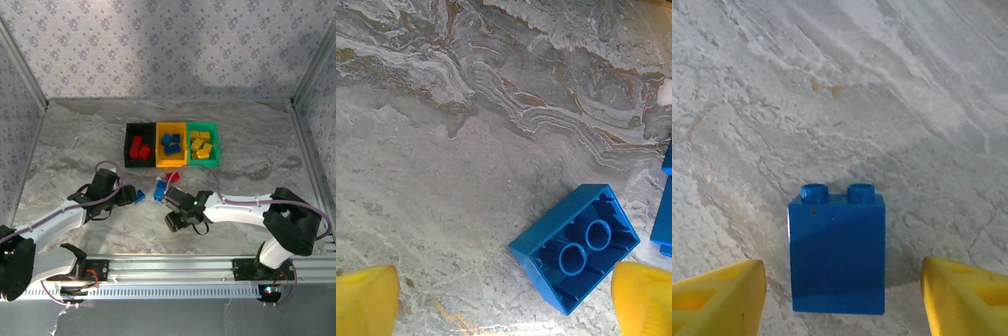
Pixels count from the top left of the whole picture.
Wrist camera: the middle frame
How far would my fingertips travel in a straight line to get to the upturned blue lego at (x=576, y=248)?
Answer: About 46 mm.
